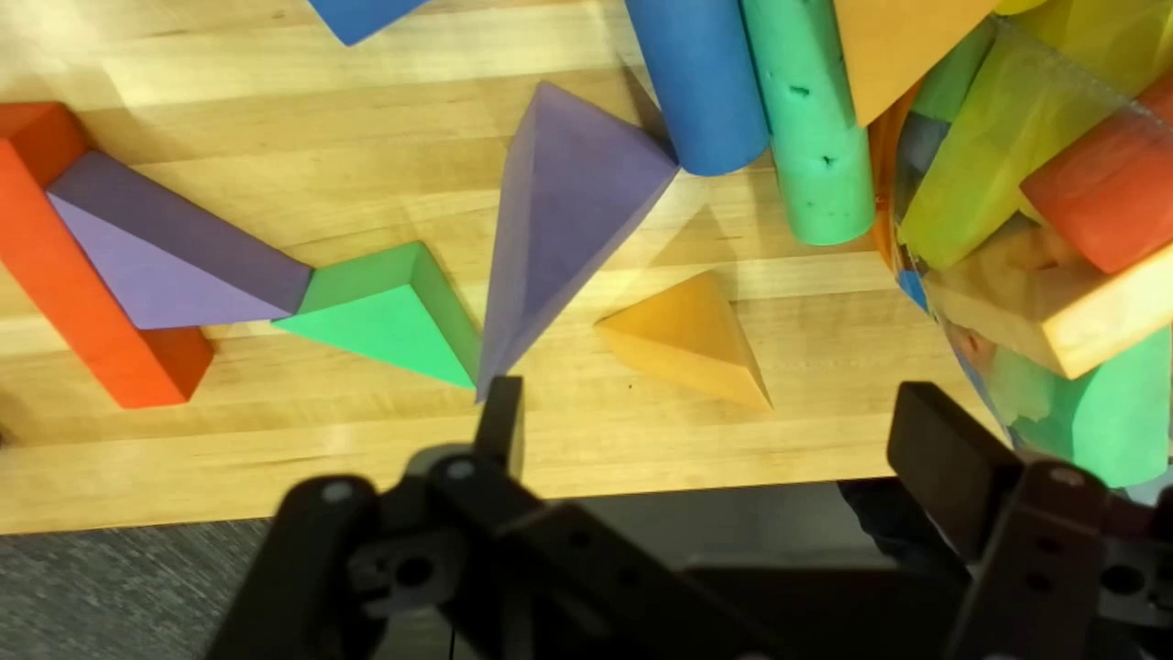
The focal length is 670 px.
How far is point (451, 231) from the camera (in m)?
0.326
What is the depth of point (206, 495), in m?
0.459
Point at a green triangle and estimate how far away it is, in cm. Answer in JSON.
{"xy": [380, 310], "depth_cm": 30.9}
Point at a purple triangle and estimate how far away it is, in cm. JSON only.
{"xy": [189, 271], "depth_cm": 29.1}
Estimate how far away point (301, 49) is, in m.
0.268
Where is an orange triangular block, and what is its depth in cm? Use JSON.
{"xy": [674, 335], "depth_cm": 32.8}
